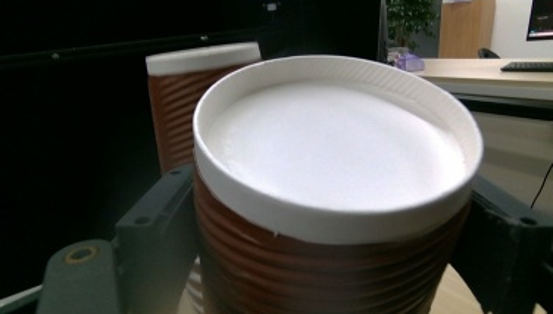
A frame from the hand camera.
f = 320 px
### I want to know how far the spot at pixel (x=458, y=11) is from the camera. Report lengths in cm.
365 cm

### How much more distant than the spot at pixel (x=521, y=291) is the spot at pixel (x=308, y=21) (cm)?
134 cm

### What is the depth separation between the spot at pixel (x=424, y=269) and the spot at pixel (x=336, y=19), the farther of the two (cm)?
127 cm

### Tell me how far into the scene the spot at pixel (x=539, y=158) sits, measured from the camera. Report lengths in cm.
120 cm

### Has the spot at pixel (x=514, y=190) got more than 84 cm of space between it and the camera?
yes

